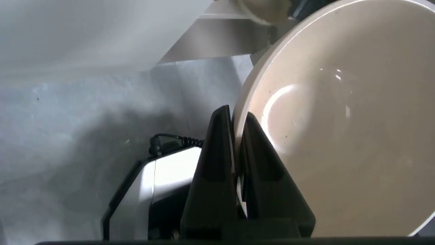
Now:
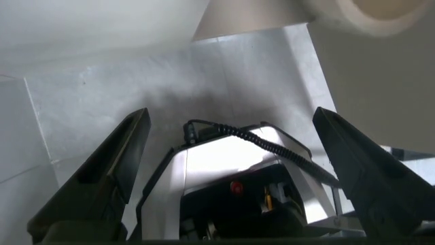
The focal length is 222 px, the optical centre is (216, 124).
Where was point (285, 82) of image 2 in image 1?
[234, 101]
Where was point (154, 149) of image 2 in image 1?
[113, 165]
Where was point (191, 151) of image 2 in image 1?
[158, 162]
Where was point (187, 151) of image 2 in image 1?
[155, 162]
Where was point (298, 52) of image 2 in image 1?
[243, 76]
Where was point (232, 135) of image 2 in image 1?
[195, 146]
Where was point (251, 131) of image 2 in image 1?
hidden
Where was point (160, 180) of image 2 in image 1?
[129, 192]
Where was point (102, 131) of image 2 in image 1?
[58, 148]
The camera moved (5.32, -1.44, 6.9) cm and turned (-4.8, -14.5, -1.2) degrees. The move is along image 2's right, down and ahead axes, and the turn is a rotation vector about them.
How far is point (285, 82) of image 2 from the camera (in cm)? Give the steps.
In image 1: (234, 101)
Lens distortion: small
With the camera's turn undone = (234, 101) rotated by (4.8, 14.5, 1.2) degrees = (294, 81)
Disparity in x = 294 − 285 = 9 px, too small to triangulate
Estimated depth ≈ 75.5 cm
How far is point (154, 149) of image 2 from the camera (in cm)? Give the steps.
In image 1: (113, 165)
Lens distortion: small
With the camera's turn undone = (113, 165) rotated by (4.8, 14.5, 1.2) degrees = (175, 142)
Disparity in x = 175 − 154 = 21 px
Pixels from centre = 175 − 216 = -41 px
Depth = (focal length × move right − pixels from centre × move ahead) ÷ disparity = (222 × 5.32 − (-41) × 6.9) ÷ 21 = (1181.04 − (-282.9)) ÷ 21 = 1463.94 ÷ 21 = 69.7 cm
